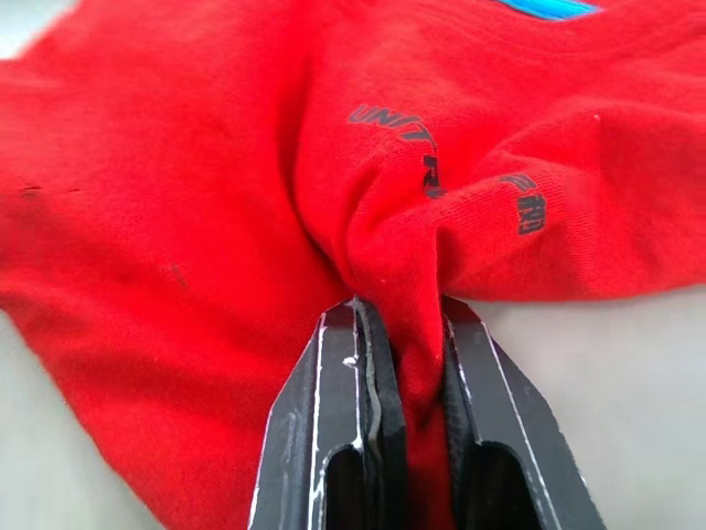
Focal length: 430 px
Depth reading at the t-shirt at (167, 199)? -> 10.6 centimeters.
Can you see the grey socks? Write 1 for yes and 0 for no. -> 0
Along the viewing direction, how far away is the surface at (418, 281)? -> 7.2 centimeters.
